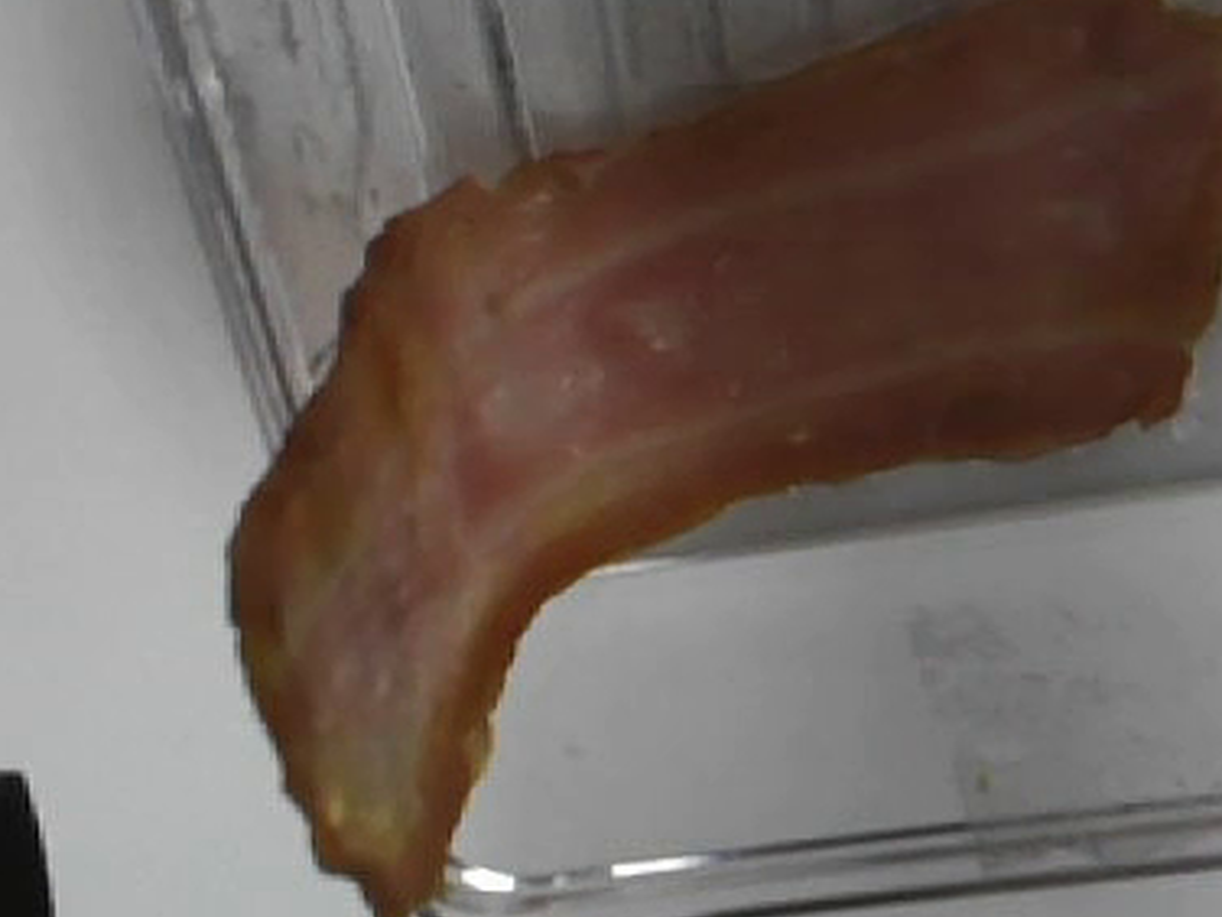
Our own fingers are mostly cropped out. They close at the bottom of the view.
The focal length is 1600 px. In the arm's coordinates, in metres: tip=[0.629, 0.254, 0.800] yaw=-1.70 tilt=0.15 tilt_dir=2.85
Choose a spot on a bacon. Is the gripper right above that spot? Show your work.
Bacon: pixel (755, 369)
Going straight down, the gripper lands at: (656, 492)
Error right in the image: about 0.009 m
Error up in the image: about 0.013 m
Image right, in the arm's axes = (cos(yaw), sin(yaw)) = (cos(-1.70), sin(-1.70)) = (-0.129, -0.992)
Image up, in the arm's axes = (-sin(yaw), cos(yaw)) = (0.992, -0.129)
Move = error right * image right + error up * image up = 0.009 * (-0.129, -0.992) + 0.013 * (0.992, -0.129) = (0.012, -0.011) m
Goal = tip + move = (0.629, 0.254) + (0.012, -0.011) = (0.641, 0.243) m
Length of the move = sqrt(0.012^2 + (-0.011)^2) = 0.016 m
Lined up (within 0.02 m)? 0.016 < 0.02, so yes
